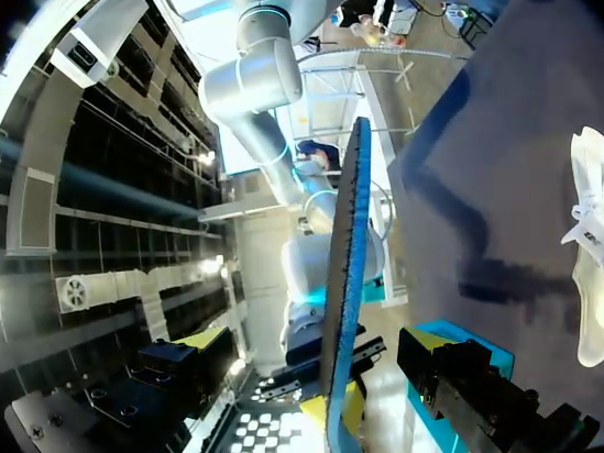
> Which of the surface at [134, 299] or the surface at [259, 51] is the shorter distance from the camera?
The surface at [259, 51]
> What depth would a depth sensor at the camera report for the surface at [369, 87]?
2.72 metres
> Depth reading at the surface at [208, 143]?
8.07 metres
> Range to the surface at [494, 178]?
0.35 metres
